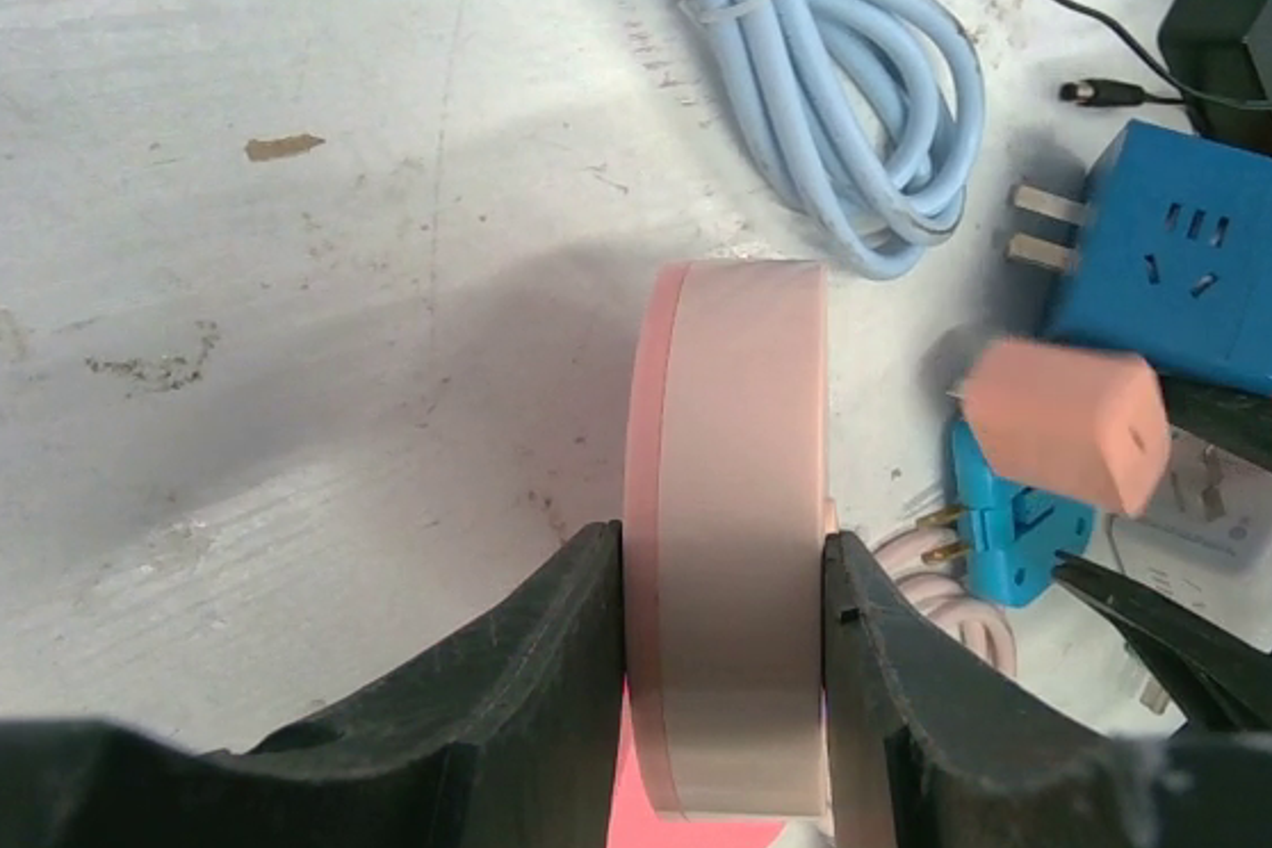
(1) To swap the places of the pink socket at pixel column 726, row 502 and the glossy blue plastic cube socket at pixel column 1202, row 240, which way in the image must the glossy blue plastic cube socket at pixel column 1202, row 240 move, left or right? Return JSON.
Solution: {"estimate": "left"}
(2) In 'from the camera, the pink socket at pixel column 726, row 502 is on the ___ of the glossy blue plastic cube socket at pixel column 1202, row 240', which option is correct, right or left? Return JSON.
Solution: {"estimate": "left"}
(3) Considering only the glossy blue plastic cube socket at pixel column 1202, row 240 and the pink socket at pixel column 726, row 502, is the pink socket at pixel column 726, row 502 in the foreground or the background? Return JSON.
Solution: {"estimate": "the foreground"}
